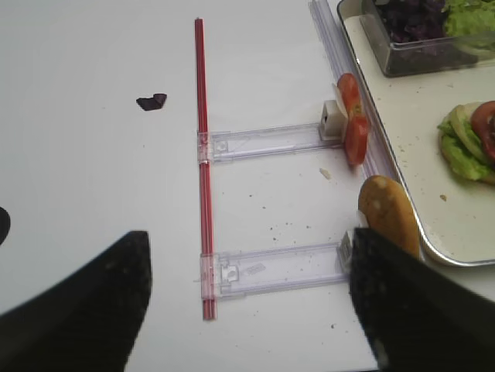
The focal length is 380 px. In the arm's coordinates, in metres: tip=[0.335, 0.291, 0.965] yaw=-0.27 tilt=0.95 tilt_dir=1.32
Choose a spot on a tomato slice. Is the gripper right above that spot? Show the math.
Tomato slice: at (483, 116)
Where the gripper would land: (256, 352)
Gap right in the image ≈ 0.222 m
Gap up in the image ≈ 0.197 m
Image right, in the arm's axes = (cos(yaw), sin(yaw)) = (cos(-0.27), sin(-0.27)) = (0.964, -0.267)
Image up, in the arm's axes = (-sin(yaw), cos(yaw)) = (0.267, 0.964)
Move = gap right * image right + gap up * image up = 0.222 * (0.964, -0.267) + 0.197 * (0.267, 0.964) = (0.267, 0.131) m
New position = tip + move = (0.335, 0.291) + (0.267, 0.131) = (0.602, 0.422) m
Distance to move = sqrt(0.267^2 + 0.131^2) = 0.297 m
Lined up (within 0.02 m)? 0.297 >= 0.02, so no
